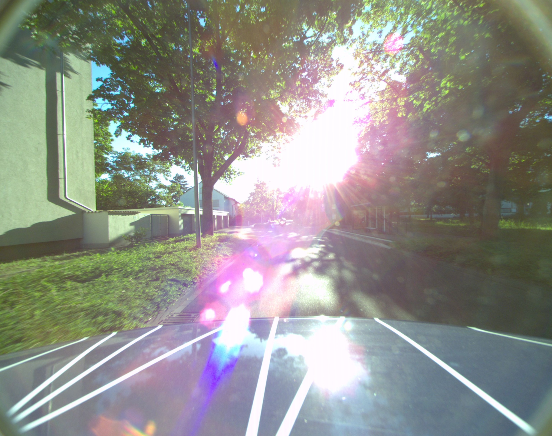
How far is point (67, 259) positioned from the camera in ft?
26.0

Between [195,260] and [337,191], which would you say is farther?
[337,191]

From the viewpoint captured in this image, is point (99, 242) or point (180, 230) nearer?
point (99, 242)

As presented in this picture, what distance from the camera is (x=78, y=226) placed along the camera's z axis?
390 inches

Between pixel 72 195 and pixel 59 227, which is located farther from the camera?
pixel 72 195

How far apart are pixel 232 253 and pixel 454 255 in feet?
25.2

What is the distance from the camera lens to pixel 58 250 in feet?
30.0

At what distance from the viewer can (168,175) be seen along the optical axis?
1020 inches

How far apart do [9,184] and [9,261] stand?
2970 millimetres

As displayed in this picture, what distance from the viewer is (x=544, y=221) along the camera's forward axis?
916 inches

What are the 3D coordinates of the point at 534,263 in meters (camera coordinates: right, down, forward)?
(6.19, 1.05, 4.66)

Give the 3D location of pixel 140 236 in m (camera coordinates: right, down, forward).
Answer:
(-7.42, 0.90, 10.54)

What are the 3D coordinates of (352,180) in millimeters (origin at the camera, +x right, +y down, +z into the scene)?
(9522, -5008, 24296)

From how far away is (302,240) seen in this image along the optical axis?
15.3m

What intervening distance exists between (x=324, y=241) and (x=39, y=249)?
15281 mm

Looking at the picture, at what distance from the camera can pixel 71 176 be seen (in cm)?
958

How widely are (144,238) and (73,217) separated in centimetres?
322

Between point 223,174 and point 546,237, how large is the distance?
17954 millimetres

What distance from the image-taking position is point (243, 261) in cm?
769

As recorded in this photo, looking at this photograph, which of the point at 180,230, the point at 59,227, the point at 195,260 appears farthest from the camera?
the point at 180,230

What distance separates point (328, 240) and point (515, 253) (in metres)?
10.1

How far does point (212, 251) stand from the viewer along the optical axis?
701 cm

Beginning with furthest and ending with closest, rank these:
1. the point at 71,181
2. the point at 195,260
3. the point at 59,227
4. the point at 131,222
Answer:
the point at 131,222 > the point at 71,181 > the point at 59,227 > the point at 195,260
